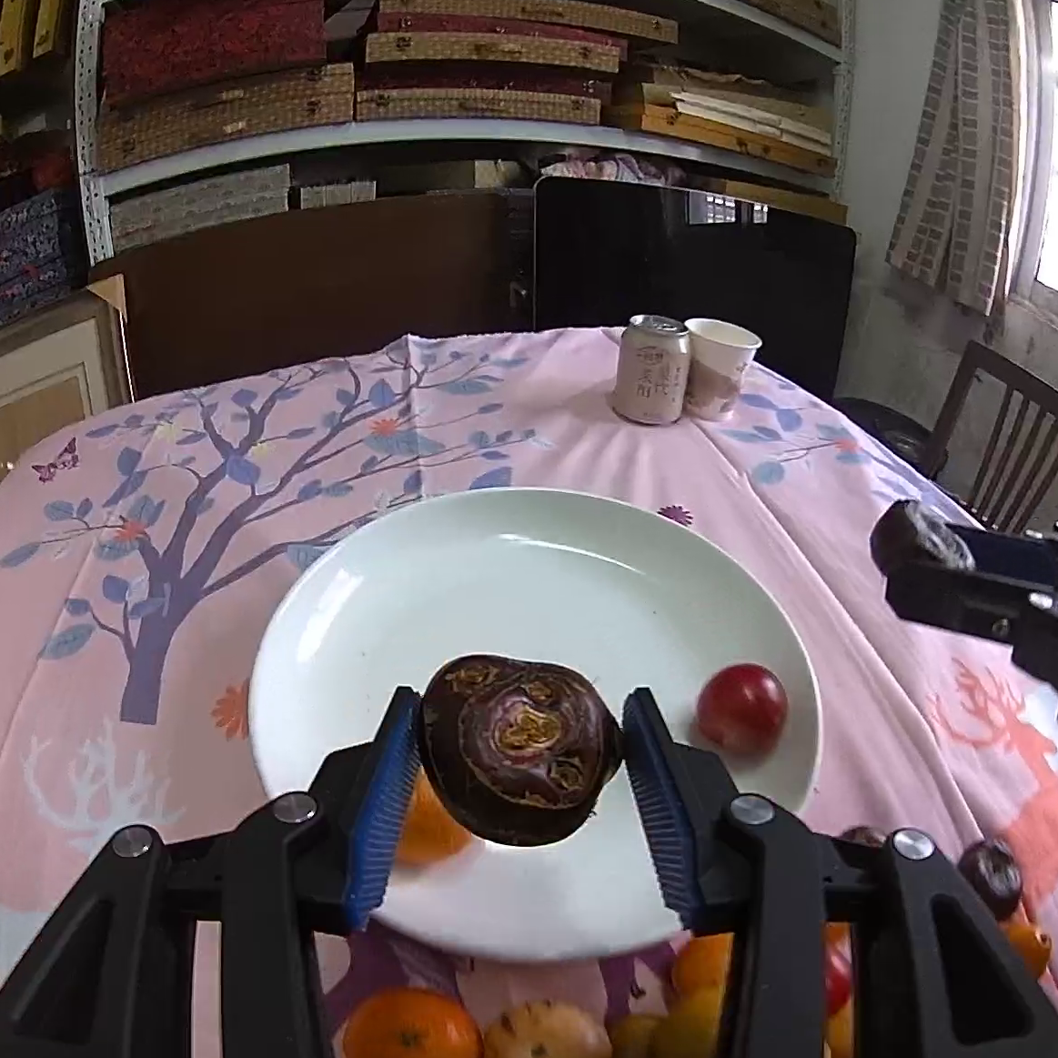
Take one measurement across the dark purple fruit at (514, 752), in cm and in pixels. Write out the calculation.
Physical size ≈ 4.1 cm
Opposite edges: (420, 739), (618, 767)
Size in the image = √((618 - 420)² + (767 - 739)²) = 200 px
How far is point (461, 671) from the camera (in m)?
0.120
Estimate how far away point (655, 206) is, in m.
1.019
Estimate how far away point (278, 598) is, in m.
0.304
